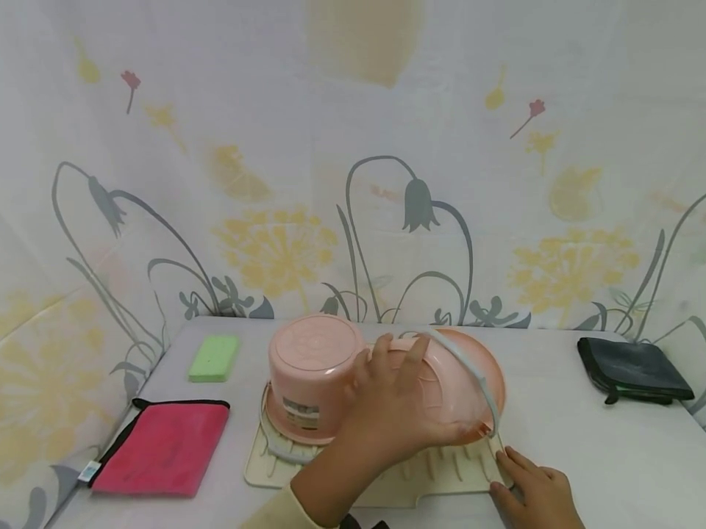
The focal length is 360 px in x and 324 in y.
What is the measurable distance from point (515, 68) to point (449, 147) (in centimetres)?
14.0

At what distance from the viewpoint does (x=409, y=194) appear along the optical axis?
60.6 centimetres

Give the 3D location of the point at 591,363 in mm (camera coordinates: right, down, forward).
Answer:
(473, 219, 689)

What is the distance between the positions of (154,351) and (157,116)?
45.2cm

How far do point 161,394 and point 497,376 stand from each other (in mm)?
575

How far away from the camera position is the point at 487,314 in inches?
31.19

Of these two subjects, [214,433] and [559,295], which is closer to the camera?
[214,433]

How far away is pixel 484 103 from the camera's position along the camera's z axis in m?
0.519

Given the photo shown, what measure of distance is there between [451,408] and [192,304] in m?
0.628

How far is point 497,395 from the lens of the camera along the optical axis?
1.663 ft

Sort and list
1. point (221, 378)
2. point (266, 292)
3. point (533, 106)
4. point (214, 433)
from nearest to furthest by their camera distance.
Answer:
point (533, 106)
point (214, 433)
point (221, 378)
point (266, 292)

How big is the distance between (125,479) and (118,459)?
0.035m

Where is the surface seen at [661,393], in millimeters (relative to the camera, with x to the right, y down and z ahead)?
(545, 251, 609)

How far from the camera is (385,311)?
795 mm

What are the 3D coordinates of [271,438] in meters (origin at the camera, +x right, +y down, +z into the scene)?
(-0.129, 0.306, 0.567)

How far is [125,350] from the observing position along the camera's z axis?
0.588 metres

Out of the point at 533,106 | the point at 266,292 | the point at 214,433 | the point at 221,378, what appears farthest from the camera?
the point at 266,292

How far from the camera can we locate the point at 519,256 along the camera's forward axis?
2.230 ft

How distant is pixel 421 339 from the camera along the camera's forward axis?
0.449m

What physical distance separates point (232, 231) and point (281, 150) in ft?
0.648

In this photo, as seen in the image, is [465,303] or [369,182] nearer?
[369,182]

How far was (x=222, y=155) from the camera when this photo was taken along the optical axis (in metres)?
0.576

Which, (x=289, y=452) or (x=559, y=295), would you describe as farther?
(x=559, y=295)
